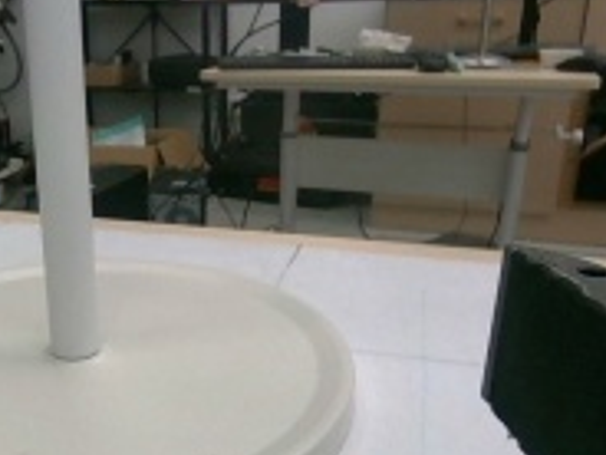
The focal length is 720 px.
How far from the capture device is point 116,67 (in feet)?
10.205

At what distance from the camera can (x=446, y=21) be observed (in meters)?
2.447

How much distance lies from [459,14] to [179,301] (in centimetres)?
228.6

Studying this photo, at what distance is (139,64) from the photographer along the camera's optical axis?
3223 mm

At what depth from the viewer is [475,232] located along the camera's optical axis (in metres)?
2.621

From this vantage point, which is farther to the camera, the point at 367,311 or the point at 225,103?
the point at 225,103

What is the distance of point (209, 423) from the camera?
0.222m

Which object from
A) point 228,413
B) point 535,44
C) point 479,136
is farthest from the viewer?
point 479,136

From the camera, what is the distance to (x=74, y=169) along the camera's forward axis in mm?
241

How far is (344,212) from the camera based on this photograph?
2.761m

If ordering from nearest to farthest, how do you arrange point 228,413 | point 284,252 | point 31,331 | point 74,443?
1. point 74,443
2. point 228,413
3. point 31,331
4. point 284,252

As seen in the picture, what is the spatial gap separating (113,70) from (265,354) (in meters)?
3.044

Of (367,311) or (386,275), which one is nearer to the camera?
(367,311)

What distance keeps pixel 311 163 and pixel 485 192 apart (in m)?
0.450

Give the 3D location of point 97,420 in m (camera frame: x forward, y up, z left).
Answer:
(0.219, -0.062, 0.065)

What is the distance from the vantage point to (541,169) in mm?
2420

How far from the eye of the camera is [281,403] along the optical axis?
23.7 cm

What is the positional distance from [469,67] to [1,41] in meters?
2.213

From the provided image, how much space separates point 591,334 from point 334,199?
2771 millimetres

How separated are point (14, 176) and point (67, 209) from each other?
112.69 inches

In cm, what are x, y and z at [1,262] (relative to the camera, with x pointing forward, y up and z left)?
(38.5, -1.9, 17.1)

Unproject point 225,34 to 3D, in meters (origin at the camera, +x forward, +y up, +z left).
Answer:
(3.121, 0.828, 0.343)

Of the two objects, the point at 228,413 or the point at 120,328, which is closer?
the point at 228,413
